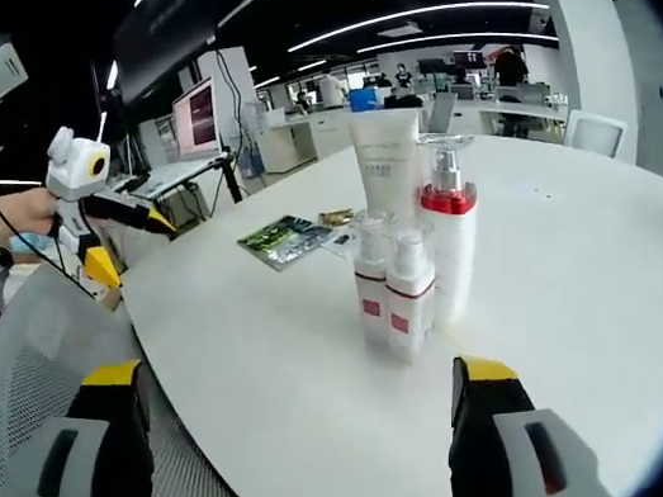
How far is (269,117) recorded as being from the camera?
133.49 inches

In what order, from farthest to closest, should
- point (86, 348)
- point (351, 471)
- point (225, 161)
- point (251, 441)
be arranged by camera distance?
point (225, 161), point (86, 348), point (251, 441), point (351, 471)

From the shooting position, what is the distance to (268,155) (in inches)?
145.11

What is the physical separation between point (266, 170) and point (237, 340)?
12.849 ft

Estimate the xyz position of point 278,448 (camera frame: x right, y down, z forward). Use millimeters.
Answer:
(-35, 153, 160)

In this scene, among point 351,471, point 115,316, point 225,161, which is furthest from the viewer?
point 225,161

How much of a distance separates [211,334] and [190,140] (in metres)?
0.74

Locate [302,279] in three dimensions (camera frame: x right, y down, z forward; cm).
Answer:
(-3.8, 4.0, 34.6)

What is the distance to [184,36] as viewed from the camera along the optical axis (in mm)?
450

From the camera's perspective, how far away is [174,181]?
0.60 meters

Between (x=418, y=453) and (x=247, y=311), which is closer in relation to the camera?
(x=418, y=453)

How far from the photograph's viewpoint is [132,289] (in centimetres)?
40.6

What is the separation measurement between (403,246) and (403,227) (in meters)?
0.01

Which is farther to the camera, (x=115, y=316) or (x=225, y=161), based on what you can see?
(x=225, y=161)

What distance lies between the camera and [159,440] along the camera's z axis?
0.514ft

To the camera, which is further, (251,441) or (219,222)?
(219,222)

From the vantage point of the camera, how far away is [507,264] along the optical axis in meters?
0.28

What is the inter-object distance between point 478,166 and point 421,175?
20.75 inches

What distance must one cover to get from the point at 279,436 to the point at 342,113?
10.182 ft

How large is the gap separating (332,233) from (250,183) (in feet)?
12.12

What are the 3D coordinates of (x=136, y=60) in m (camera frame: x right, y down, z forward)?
(-0.640, -0.653, 0.555)

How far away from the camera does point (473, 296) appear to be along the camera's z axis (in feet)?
0.84

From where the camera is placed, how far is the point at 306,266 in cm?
36.9
